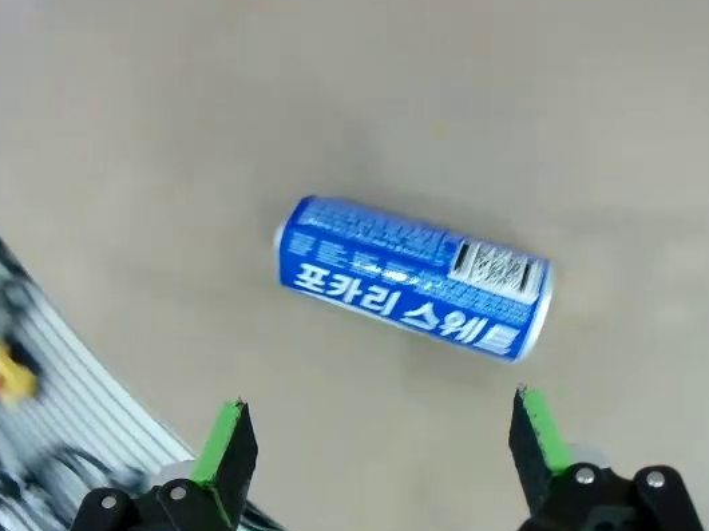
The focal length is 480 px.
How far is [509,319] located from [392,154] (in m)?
0.110

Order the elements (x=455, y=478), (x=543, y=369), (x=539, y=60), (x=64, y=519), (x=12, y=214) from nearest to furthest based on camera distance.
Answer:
(x=539, y=60), (x=543, y=369), (x=455, y=478), (x=12, y=214), (x=64, y=519)

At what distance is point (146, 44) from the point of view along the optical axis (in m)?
0.297

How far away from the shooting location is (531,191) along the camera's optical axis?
0.237m

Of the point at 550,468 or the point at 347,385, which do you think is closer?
the point at 550,468

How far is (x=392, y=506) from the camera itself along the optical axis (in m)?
0.295

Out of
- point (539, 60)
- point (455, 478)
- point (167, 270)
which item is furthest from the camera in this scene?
point (167, 270)

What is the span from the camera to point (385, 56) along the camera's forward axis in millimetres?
248

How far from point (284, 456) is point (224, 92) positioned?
0.800ft

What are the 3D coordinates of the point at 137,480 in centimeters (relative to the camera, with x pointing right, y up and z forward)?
(-28.9, -28.5, 55.6)

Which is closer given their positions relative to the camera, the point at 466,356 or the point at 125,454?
the point at 466,356

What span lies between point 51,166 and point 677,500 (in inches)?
17.24

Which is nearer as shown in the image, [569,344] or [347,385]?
[569,344]

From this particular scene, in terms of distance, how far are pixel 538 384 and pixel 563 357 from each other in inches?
0.83

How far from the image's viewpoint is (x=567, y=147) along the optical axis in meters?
0.227

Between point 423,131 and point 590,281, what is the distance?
0.392 ft

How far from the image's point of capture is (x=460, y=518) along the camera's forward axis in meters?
0.282

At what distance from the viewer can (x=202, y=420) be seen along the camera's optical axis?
33.2 centimetres

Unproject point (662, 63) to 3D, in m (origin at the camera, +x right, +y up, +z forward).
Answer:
(0.160, 0.105, 0.202)

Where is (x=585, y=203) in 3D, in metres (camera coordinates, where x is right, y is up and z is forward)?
(0.119, 0.032, 0.229)

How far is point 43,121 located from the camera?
0.342 m

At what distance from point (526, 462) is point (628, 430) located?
0.575ft

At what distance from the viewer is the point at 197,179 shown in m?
0.299
